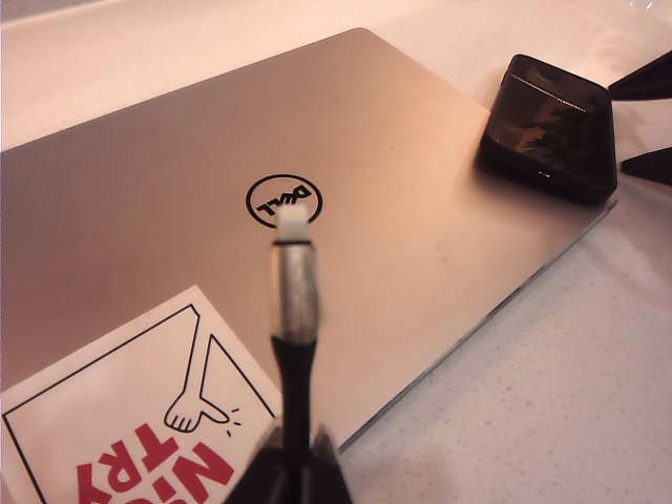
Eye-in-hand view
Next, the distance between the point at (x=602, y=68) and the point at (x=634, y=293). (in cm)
From the point at (x=602, y=68) to the point at (x=634, y=293) it is 24.2 cm.

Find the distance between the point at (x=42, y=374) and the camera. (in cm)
The range from the camera to the point at (x=42, y=374) is 18.4 cm.

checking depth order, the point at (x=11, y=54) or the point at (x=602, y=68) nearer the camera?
Between the point at (x=11, y=54) and the point at (x=602, y=68), the lens is nearest to the point at (x=11, y=54).

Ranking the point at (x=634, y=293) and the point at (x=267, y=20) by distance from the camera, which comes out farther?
For the point at (x=634, y=293) versus the point at (x=267, y=20), the deeper object is the point at (x=267, y=20).

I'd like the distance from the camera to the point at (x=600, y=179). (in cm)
The range from the camera to the point at (x=600, y=179) is 27.4 cm.

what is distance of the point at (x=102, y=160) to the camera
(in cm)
The camera sees the point at (x=102, y=160) at a depth of 25.5 cm.

